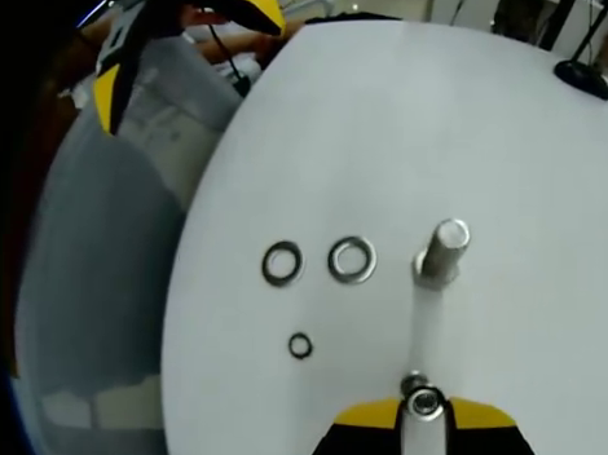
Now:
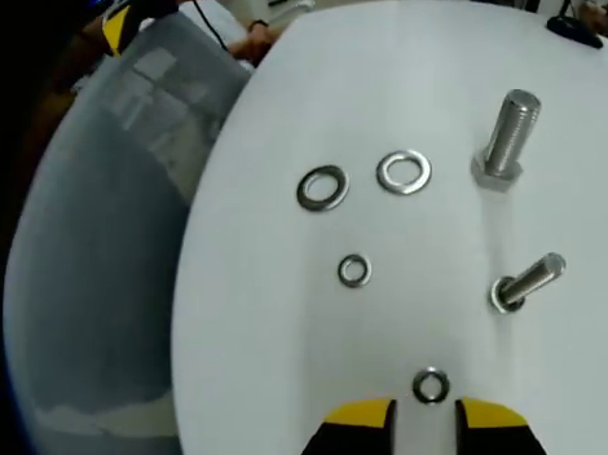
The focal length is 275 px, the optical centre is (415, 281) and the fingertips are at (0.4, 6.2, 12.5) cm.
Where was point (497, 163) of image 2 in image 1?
[431, 272]
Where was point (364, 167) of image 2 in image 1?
[319, 249]
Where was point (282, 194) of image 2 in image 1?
[251, 260]
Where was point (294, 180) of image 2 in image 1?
[261, 250]
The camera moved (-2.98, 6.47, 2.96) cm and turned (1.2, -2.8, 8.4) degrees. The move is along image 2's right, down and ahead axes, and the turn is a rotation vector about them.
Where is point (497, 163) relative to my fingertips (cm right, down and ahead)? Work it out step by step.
Match in image 1: (431, 272)
Lens distortion: too large to triangulate
Estimated depth ≈ 14.6 cm
Right of the camera ≈ 4.8 cm
Down from the camera ≈ -6.9 cm
From the fingertips = (right, down, depth) − fingertips = (4.8, -6.9, 14.6) − (0.4, 6.2, 12.5) = (4.4, -13.1, 2.1) cm
Between the fingers? no
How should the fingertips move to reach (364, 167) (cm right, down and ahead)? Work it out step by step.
Match in image 1: (319, 249)
Lens distortion: too large to triangulate
Estimated depth ≈ 16.8 cm
Right of the camera ≈ -3.3 cm
Down from the camera ≈ -7.5 cm
From the fingertips = (right, down, depth) − fingertips = (-3.3, -7.5, 16.8) − (0.4, 6.2, 12.5) = (-3.7, -13.7, 4.3) cm
Between the fingers? no
